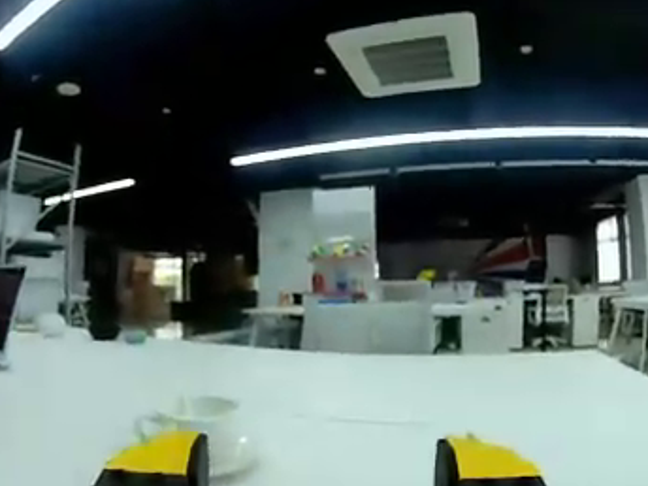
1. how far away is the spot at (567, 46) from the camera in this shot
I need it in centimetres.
The depth is 231.3 centimetres.
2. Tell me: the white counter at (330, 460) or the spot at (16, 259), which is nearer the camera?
Going with the white counter at (330, 460).
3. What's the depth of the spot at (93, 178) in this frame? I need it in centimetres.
Close to 500.3 centimetres.
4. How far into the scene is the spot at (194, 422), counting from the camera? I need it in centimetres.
Its depth is about 35.9 centimetres.
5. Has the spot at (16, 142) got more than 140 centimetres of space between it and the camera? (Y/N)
Y
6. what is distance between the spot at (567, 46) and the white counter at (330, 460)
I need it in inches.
It comes to 124.1 inches.
